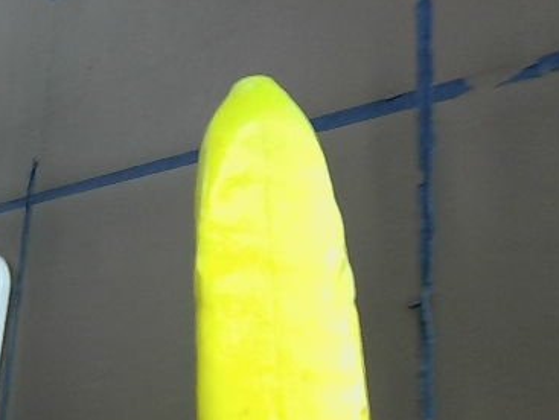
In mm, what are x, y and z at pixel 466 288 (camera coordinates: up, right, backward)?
(-38, 90, -346)

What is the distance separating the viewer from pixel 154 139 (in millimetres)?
534

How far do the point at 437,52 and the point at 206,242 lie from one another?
0.286 m

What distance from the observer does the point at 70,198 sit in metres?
0.593

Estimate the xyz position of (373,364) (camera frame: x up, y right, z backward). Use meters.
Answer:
(-0.081, 0.049, -0.368)

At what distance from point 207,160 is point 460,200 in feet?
0.787

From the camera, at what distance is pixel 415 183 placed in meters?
0.377

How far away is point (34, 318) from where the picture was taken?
1.934 feet

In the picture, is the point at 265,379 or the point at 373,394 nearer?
the point at 265,379

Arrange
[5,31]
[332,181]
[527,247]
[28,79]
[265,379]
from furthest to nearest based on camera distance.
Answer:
[5,31] → [28,79] → [332,181] → [527,247] → [265,379]

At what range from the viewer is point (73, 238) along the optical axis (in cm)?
57.6

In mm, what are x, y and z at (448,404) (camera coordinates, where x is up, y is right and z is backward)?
(-92, 80, -338)

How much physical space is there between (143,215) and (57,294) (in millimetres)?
120

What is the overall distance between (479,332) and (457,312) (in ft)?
0.047

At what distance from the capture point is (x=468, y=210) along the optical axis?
0.355m

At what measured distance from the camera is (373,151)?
399 millimetres

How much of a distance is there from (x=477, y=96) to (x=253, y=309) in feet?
0.889

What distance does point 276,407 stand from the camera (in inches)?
4.81

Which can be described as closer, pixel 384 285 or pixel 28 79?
pixel 384 285

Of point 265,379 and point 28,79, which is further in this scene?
point 28,79

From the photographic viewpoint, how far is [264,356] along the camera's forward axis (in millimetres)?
125

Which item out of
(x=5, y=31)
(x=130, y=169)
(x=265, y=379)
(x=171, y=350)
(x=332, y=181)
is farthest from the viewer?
(x=5, y=31)

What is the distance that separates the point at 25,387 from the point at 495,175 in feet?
1.391
